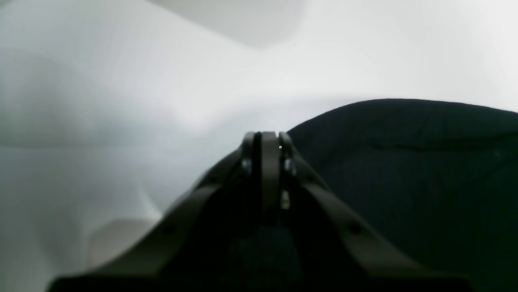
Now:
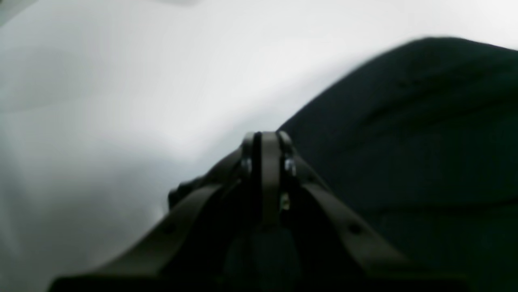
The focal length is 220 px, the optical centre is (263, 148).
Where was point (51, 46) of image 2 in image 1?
[62, 62]
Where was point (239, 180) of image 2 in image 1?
on the gripper
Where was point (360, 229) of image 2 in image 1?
on the gripper
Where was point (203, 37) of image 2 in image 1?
[264, 99]
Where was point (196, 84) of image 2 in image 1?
hidden
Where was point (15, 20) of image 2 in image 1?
[14, 12]
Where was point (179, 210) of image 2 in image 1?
on the gripper
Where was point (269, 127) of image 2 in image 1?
hidden
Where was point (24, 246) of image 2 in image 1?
out of view
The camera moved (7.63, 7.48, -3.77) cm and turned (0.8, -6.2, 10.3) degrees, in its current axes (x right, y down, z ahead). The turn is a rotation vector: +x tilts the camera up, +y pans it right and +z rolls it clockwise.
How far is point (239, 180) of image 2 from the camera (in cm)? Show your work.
In image 1: it moves with the camera, so can't triangulate
Estimated depth ≈ 9.1 cm
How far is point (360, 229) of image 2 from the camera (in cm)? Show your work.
In image 1: it moves with the camera, so can't triangulate
Estimated depth ≈ 6.2 cm
